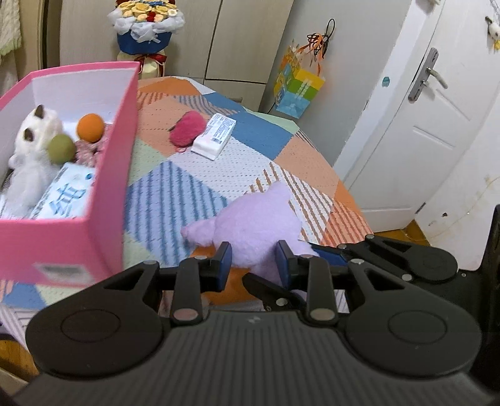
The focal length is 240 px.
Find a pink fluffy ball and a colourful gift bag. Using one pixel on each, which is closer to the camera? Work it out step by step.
Pink fluffy ball: pixel (185, 133), depth ≈ 32.6 cm
Colourful gift bag: pixel (297, 91), depth ≈ 76.6 cm
Compare the depths: 32.6 < 76.6
Answer: pink fluffy ball
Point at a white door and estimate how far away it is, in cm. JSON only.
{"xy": [437, 118], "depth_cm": 70.8}
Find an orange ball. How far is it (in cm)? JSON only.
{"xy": [91, 127], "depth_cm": 24.1}
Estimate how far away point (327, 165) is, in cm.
43.0
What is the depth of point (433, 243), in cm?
118.2
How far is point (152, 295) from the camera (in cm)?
7.7
